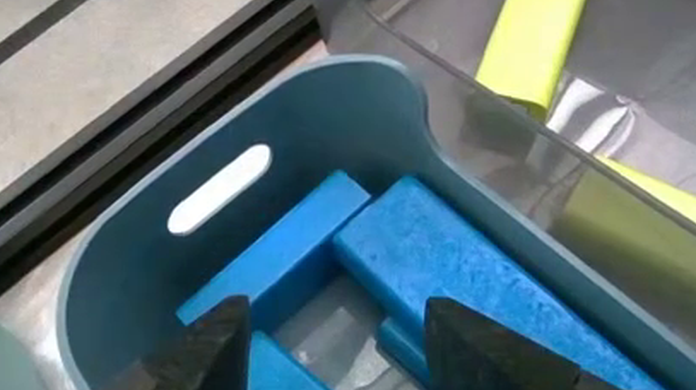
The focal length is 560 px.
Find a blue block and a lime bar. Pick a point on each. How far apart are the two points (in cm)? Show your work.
Blue block: at (286, 267), depth ~ 15.2 cm
Lime bar: at (522, 64), depth ~ 18.0 cm
Gap in the image plane ~ 10.1 cm
Depth gap = 18.0 - 15.2 = 2.8 cm
Straight-line distance = sqrt(gap in the image plane**2 + depth gap**2) = sqrt(10.1**2 + 2.8**2) = 10.5 cm
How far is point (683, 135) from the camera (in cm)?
17.9
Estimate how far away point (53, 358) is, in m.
0.182
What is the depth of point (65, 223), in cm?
20.0
